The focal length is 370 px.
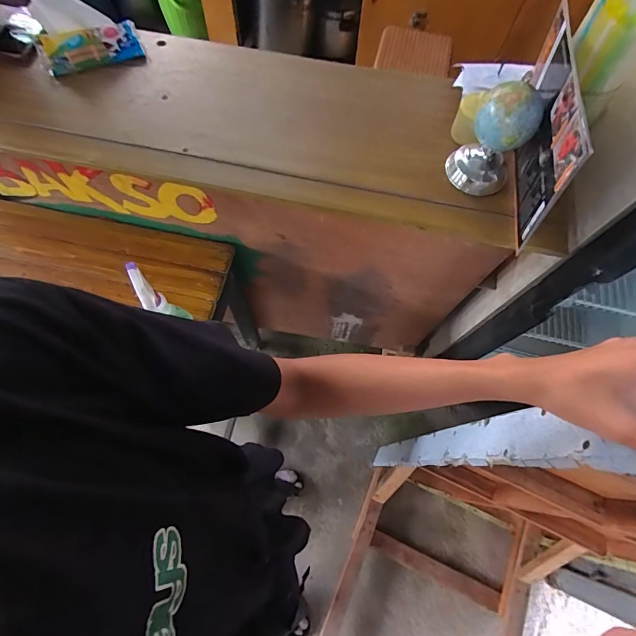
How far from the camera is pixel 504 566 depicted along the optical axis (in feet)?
4.41

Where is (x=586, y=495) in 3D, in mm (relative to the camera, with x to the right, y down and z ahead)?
(526, 347, 733)

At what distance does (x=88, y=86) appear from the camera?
28.57 inches

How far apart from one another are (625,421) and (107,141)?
0.83 metres

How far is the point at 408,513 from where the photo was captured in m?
1.47

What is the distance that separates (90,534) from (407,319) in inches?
42.79

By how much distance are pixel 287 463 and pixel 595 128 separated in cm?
134.8

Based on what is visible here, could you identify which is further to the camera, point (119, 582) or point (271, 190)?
point (271, 190)

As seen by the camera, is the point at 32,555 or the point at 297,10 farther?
the point at 297,10

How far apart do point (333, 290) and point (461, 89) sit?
608 mm

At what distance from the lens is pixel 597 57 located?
21.18 inches

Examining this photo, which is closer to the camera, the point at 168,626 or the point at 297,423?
the point at 168,626

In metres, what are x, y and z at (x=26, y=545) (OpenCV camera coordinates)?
(-0.137, 0.107, 0.176)

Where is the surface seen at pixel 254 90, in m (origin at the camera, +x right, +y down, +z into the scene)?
(-0.129, -0.461, 0.759)

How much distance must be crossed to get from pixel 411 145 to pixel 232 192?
0.36m

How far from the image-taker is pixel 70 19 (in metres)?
0.70

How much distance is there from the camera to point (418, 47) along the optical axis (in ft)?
5.50

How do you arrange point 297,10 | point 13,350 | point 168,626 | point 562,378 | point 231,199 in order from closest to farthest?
point 13,350, point 168,626, point 562,378, point 231,199, point 297,10

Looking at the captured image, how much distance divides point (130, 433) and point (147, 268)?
0.73 meters

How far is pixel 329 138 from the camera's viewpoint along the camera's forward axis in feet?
2.44

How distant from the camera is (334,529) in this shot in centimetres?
139.0

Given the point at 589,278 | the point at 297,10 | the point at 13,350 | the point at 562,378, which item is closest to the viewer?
the point at 13,350

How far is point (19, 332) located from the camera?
203 mm
